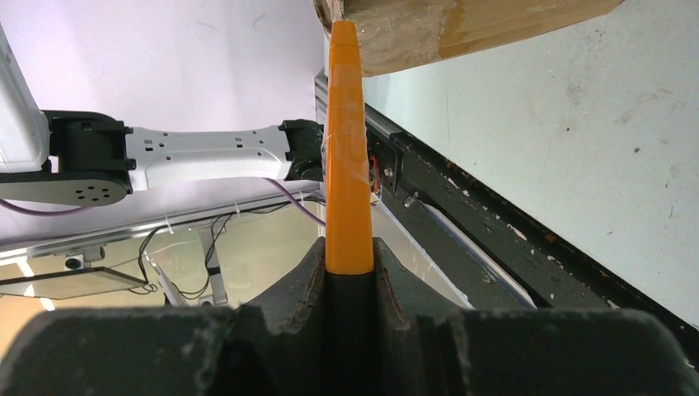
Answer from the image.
The estimated depth of the surface at (x=558, y=145) from the camera is 26.6cm.
In the real scene, the surface at (x=558, y=145) and the surface at (x=396, y=236) are separated by 31.5cm, point to point.
The surface at (x=211, y=262) has a depth from the camera of 87.1cm.
